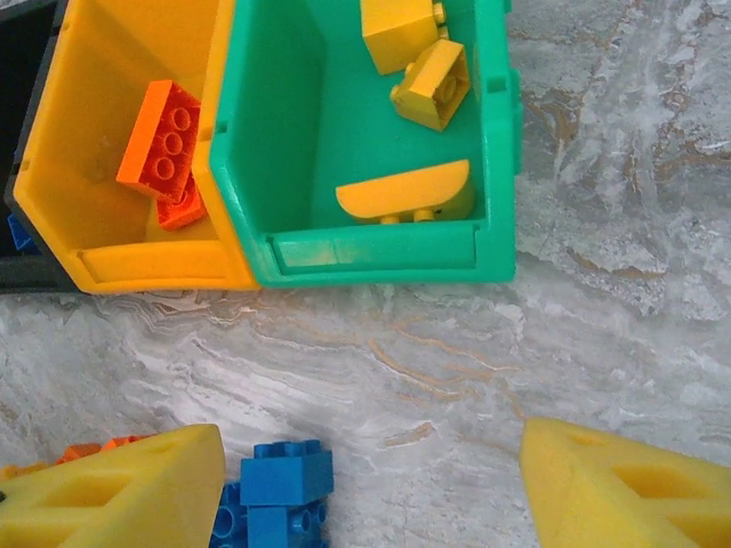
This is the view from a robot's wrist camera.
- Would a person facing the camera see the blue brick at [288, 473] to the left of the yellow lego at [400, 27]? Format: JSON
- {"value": "no"}
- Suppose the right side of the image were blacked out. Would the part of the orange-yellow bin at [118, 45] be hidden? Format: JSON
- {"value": "no"}
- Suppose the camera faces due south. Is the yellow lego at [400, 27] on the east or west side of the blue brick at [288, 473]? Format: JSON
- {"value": "west"}
